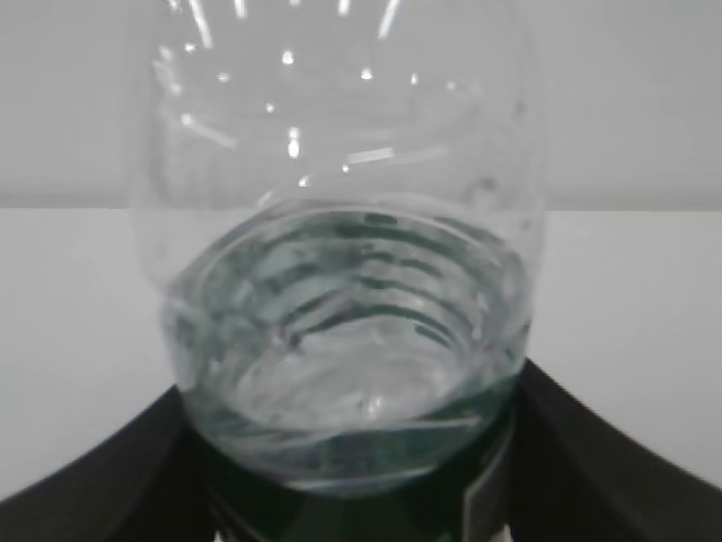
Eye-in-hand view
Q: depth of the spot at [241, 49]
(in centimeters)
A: 30.9 cm
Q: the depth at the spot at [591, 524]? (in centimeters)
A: 7.1 cm
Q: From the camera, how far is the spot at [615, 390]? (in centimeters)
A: 18.9 cm
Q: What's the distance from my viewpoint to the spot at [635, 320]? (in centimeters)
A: 22.0 cm
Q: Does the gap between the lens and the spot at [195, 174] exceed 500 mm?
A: no
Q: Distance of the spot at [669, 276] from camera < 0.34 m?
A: yes
